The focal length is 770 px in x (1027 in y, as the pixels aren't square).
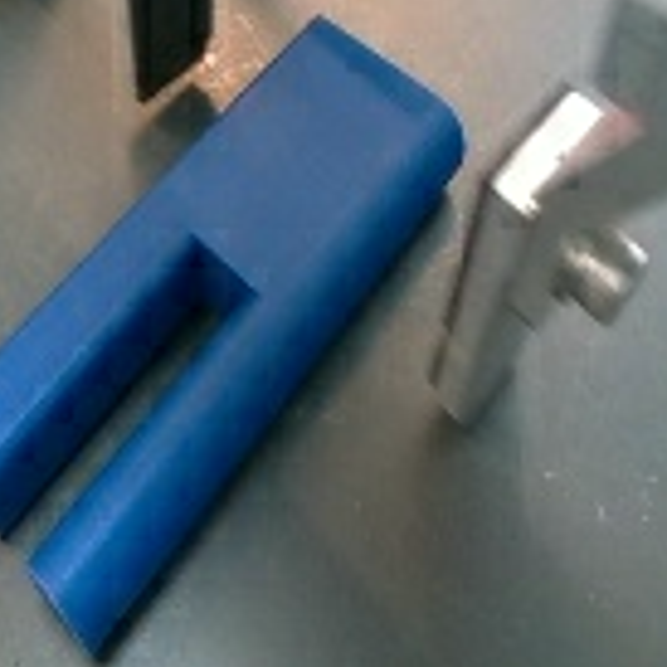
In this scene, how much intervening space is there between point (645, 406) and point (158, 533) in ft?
0.28

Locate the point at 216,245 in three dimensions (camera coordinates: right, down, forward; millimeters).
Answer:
(-21, -12, 134)

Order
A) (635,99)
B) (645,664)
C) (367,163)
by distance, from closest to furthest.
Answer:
(635,99)
(645,664)
(367,163)

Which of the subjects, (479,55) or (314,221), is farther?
(479,55)

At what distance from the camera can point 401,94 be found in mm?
152

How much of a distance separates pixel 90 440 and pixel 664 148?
0.308ft

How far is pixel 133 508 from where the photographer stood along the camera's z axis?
0.11 meters

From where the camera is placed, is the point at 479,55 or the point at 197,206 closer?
the point at 197,206

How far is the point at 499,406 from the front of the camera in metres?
0.14

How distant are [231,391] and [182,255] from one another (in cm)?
2.3

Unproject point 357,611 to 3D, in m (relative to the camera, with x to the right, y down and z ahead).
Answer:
(0.004, 0.033, 0.122)

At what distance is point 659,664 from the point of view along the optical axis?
12.1cm

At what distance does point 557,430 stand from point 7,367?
95mm

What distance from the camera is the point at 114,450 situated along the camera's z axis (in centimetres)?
12.9

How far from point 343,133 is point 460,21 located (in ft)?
0.18

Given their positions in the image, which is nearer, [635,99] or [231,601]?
[635,99]

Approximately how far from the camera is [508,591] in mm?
125

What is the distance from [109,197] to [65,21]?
0.05 meters

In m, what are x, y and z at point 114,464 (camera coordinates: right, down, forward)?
(-0.034, 0.015, 0.115)

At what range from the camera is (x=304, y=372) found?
133 millimetres

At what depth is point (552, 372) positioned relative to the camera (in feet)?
0.47

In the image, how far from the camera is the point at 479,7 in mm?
188

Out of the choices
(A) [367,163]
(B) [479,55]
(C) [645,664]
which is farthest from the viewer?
(B) [479,55]
